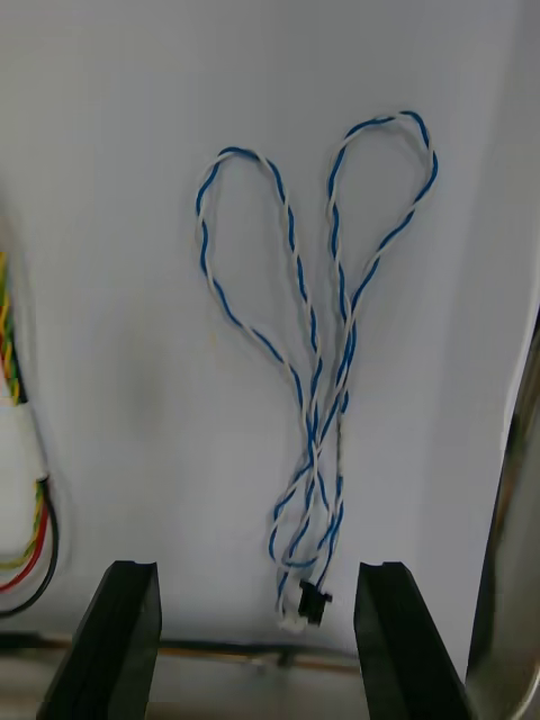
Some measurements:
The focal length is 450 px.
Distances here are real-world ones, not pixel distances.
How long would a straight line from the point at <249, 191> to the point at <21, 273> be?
~2.7 inches
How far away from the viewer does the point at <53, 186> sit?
~4.7 inches
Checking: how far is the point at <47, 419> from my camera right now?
~5.3 inches
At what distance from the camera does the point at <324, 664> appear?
~6.0 inches
